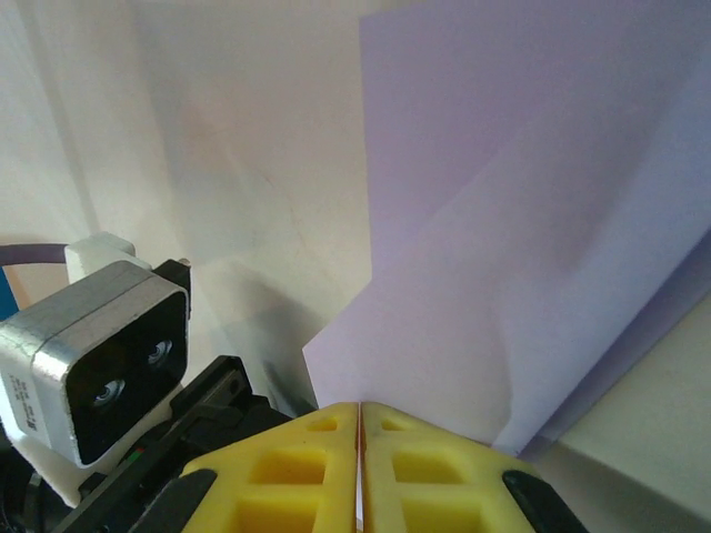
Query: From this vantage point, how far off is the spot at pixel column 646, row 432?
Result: Roughly 70 mm
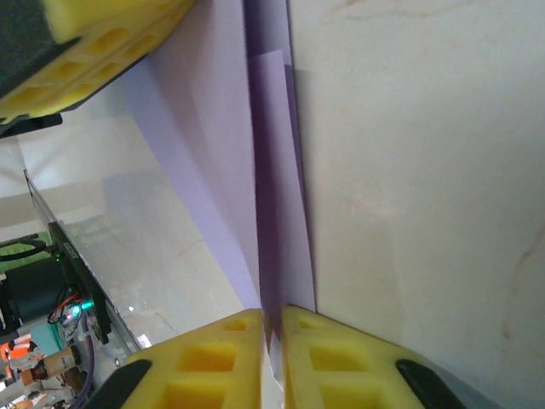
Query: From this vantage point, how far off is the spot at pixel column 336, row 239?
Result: Roughly 74 mm
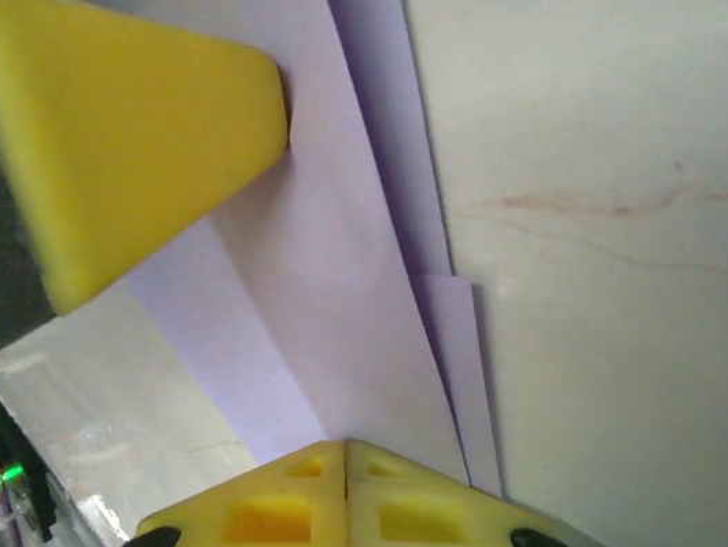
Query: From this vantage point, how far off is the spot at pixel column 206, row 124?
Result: Roughly 68 mm
